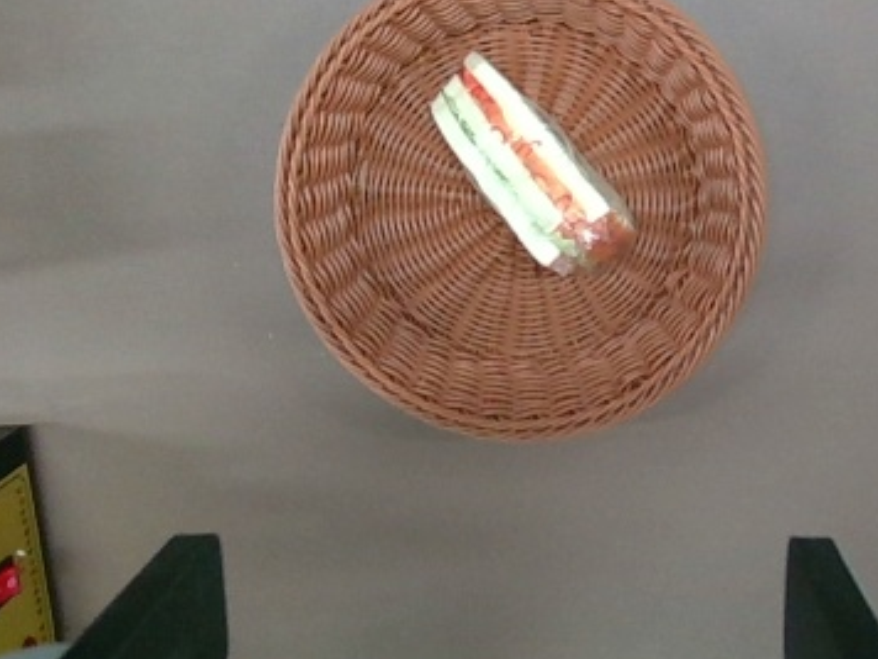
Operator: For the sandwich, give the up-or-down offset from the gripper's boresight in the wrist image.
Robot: 4 cm up
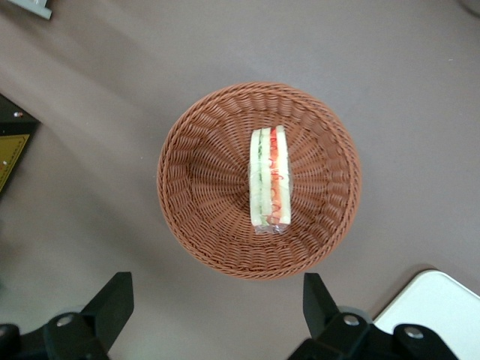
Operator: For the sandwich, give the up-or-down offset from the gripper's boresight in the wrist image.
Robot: 2 cm up
